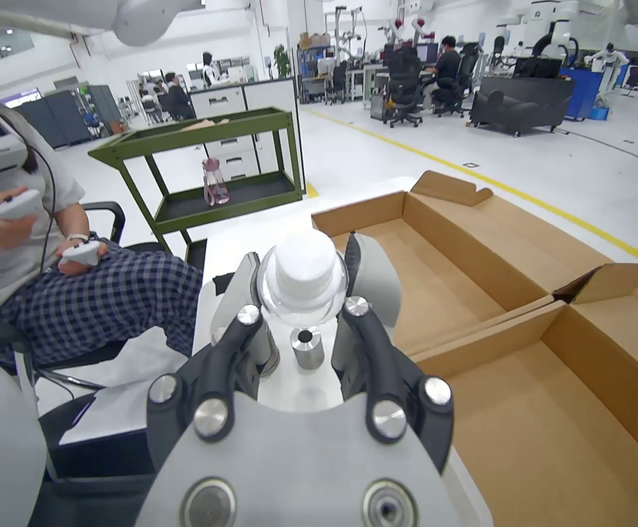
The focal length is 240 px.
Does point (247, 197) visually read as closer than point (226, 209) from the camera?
No

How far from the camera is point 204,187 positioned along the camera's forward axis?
1.164 meters

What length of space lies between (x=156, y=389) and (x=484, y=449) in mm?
305

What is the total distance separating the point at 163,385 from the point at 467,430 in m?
0.300

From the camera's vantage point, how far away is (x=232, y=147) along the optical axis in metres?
1.857

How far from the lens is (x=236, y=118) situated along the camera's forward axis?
1.037 metres

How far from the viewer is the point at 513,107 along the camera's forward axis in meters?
2.651

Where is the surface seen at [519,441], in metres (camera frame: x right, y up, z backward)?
(0.212, -0.188, -0.212)

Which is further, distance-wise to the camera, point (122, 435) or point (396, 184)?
point (396, 184)

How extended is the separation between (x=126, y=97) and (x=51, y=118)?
4.870 ft

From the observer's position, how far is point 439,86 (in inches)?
147.96

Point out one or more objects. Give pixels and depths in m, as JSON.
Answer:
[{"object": "small metal cylinder", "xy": [307, 346], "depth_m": 0.282}, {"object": "checked trousers", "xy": [98, 293], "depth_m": 0.471}]

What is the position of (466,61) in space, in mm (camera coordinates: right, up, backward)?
(2471, 2985, -3424)

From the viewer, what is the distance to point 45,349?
0.467m

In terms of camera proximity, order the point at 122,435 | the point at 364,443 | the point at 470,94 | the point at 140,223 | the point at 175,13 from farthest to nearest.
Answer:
1. the point at 470,94
2. the point at 140,223
3. the point at 122,435
4. the point at 175,13
5. the point at 364,443

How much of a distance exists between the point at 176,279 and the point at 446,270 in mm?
532

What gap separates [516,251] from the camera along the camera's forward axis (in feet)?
1.160

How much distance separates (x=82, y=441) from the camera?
463mm
